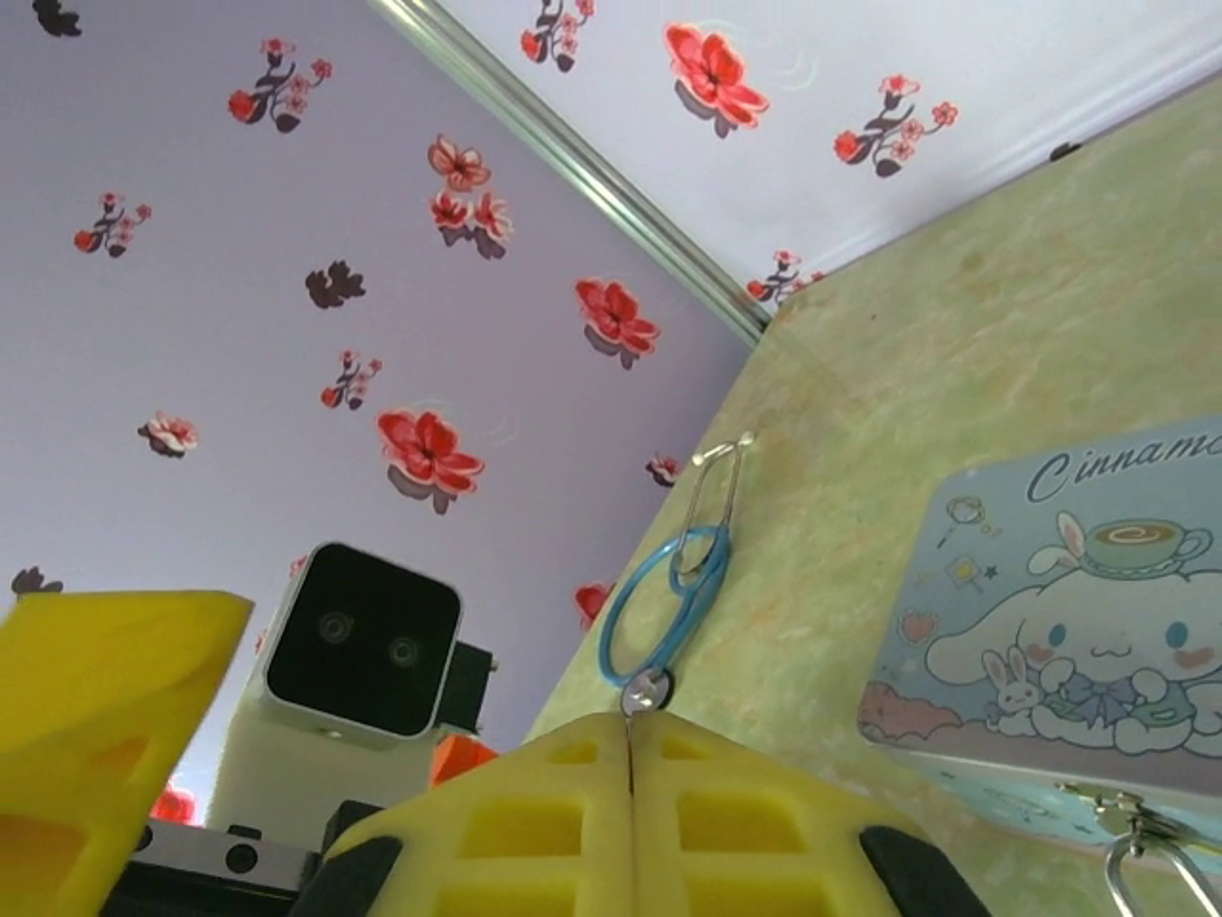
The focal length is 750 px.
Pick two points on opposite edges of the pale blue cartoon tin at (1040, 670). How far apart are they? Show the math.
True size ≈ 13.8 cm
Edge pixels: (1040, 455), (1040, 833)
Size in the image = 833 − 455 = 378 px
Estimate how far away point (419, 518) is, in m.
0.75
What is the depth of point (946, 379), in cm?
51.7
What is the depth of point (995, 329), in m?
0.51
